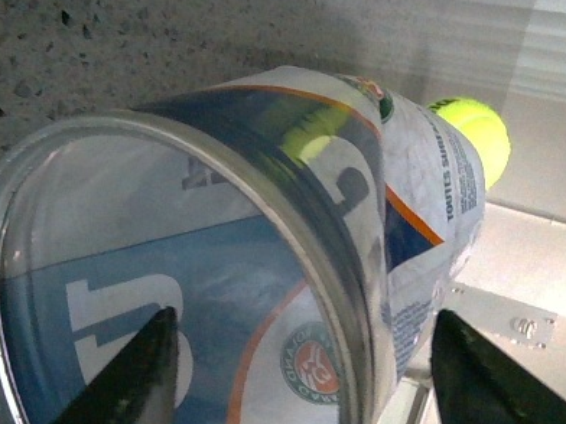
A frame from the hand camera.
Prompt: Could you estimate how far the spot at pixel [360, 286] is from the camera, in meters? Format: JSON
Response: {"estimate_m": 0.088}

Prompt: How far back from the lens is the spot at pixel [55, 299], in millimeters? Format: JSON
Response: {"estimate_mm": 110}

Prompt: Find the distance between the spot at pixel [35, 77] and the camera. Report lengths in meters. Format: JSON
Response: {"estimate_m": 0.100}

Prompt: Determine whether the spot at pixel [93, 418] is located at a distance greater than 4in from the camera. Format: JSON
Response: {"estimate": false}

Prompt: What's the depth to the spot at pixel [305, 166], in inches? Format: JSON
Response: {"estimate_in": 3.7}

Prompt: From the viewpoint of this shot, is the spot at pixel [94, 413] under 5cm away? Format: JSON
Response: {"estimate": false}

